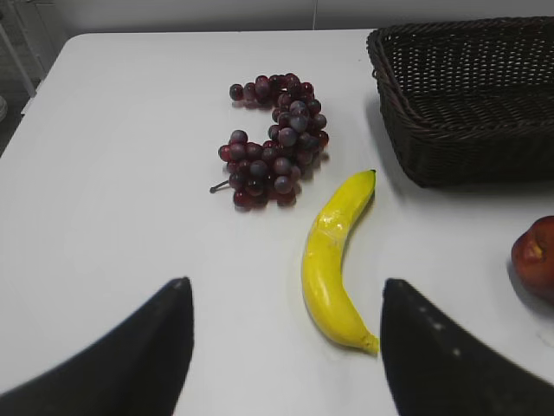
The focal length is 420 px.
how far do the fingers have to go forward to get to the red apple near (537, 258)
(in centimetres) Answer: 20.9 centimetres.
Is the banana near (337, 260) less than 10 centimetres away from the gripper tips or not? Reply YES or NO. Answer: NO.
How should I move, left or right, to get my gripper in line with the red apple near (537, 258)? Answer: Right.
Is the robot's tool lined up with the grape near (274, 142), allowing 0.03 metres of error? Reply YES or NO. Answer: NO.
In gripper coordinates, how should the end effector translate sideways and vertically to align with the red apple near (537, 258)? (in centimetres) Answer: Right by 20.7 centimetres, then down by 9.8 centimetres.
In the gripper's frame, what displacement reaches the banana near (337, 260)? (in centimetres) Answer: Right by 4.8 centimetres, then down by 11.2 centimetres, then forward by 22.7 centimetres.
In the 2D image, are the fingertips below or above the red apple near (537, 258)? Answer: Below.
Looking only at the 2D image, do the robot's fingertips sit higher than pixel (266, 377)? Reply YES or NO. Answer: YES.
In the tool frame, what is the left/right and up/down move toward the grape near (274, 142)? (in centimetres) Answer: Left by 0.8 centimetres, then down by 4.2 centimetres.
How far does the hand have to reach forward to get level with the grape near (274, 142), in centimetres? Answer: 36.8 centimetres.
